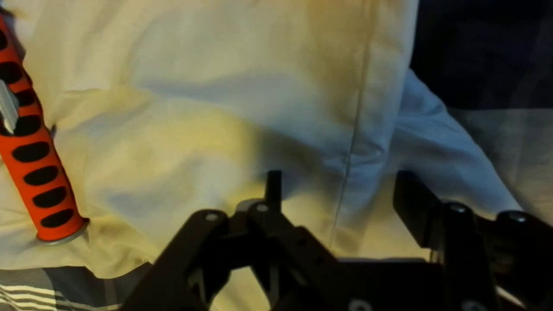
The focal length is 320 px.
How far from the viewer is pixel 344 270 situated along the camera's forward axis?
3.16 inches

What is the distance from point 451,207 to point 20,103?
274mm

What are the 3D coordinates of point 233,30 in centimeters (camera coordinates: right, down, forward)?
(-2.4, -6.6, 16.6)

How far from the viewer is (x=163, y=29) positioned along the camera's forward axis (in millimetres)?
179

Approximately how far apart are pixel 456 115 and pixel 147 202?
186 mm

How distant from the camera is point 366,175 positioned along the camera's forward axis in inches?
6.26

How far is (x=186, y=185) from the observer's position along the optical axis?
0.190 metres

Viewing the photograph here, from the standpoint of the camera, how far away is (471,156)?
15.2cm

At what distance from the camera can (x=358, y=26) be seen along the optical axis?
14.0 cm

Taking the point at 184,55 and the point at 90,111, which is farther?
the point at 90,111

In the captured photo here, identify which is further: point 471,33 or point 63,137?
point 63,137

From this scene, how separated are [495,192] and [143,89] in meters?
0.200

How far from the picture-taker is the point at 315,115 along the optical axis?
16.0 cm

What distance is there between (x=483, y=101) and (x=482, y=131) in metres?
0.015

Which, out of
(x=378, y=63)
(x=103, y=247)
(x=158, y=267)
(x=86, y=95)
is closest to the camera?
(x=158, y=267)

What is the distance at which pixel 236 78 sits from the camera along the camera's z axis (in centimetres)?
17.1

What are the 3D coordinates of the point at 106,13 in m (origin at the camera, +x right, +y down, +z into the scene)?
(-0.101, -0.084, 0.186)

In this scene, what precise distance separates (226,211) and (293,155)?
55mm

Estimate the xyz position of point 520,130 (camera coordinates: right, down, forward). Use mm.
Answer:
(117, -13, 154)

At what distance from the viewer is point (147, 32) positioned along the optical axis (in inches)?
7.19

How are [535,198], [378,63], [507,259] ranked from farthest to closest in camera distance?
[535,198] > [378,63] > [507,259]

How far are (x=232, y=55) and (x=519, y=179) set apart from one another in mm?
161

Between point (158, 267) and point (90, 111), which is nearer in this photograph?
point (158, 267)
